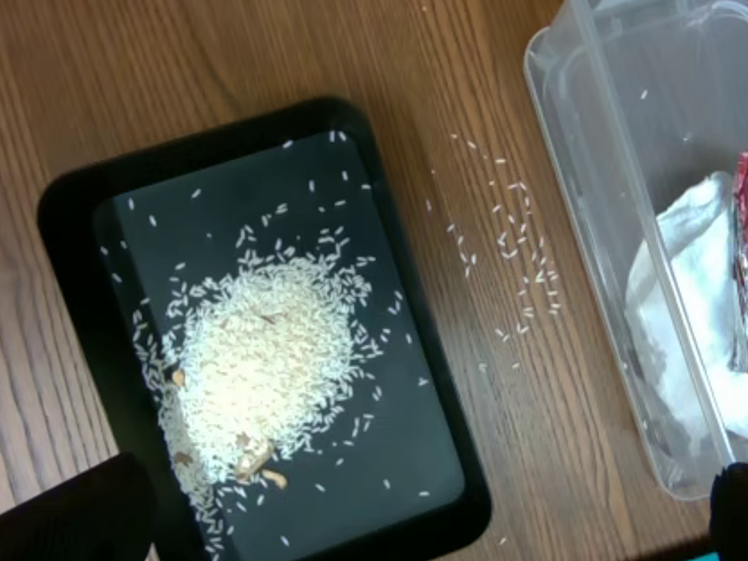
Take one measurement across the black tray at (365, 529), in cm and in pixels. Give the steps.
Actual size ~ 19.1 cm
Edges: (108, 414), (426, 310)
Size in the image = sqrt((426 - 108)**2 + (414 - 310)**2) = 335 px
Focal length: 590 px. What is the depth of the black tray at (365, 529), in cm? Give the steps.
Depth = focal length * actual size / size in the image = 590 * 19.1 / 335 = 33.6 cm
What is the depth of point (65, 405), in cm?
35.1
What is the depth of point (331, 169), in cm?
36.1
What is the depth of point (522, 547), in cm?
38.3
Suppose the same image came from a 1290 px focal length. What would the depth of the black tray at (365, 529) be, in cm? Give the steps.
Depth = focal length * actual size / size in the image = 1290 * 19.1 / 335 = 73.5 cm
